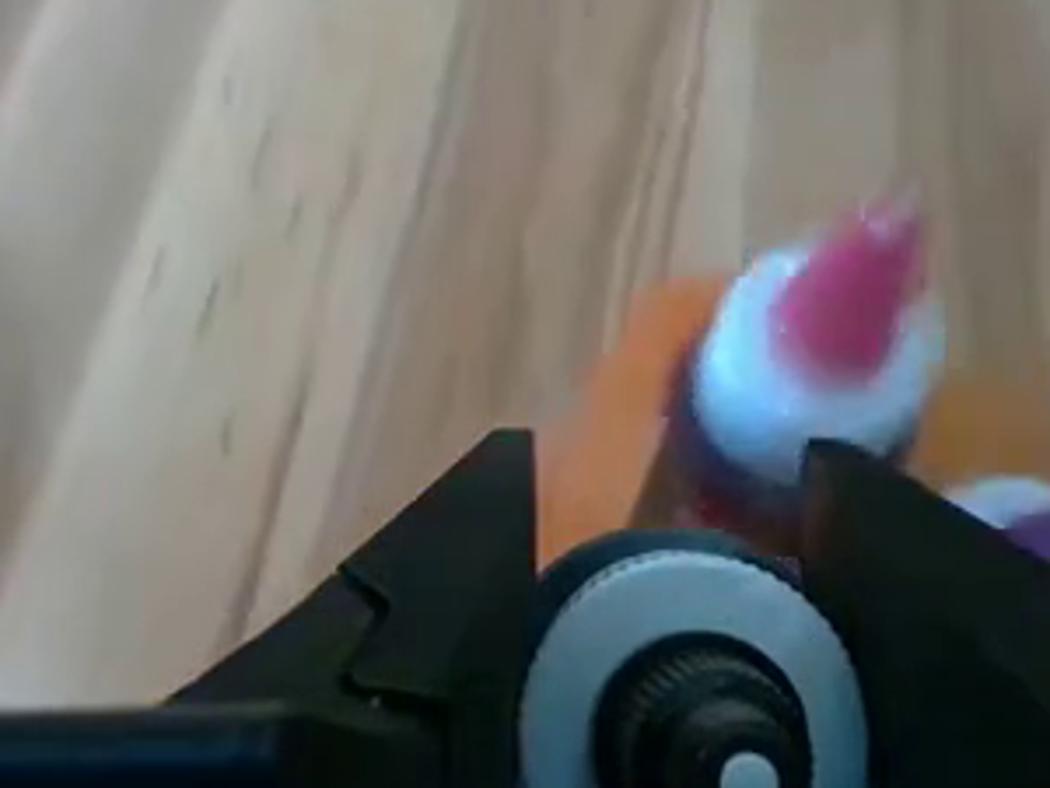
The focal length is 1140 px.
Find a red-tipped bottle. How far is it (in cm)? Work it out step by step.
Pixel: (813, 365)
Edges: (717, 315), (911, 429)
Size in pixels = √((911 − 717)² + (429 − 315)²) = 225 px
Real size ≈ 2.7 cm
Distance from the camera = focal length × real size ÷ size in pixels = 1140 × 2.7 ÷ 225 = 13.7 cm
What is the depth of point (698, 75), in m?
0.299
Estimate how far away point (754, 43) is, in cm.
30.6
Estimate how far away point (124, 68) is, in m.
0.287
